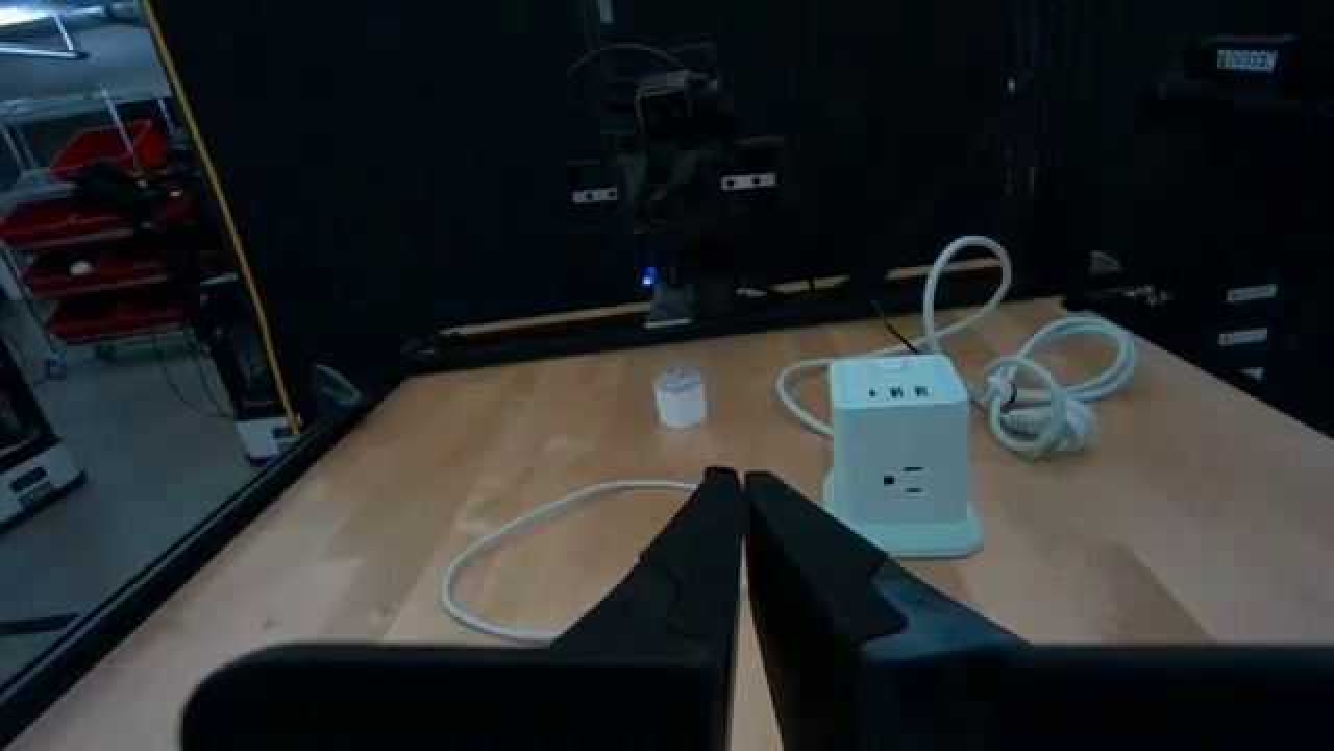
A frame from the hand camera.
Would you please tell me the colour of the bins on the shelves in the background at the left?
Red
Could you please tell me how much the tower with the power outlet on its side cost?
I can't tell from the photo how much it cost.
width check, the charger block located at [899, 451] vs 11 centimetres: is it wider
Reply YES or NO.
NO
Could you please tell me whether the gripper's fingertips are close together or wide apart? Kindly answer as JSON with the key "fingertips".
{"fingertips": "close together"}
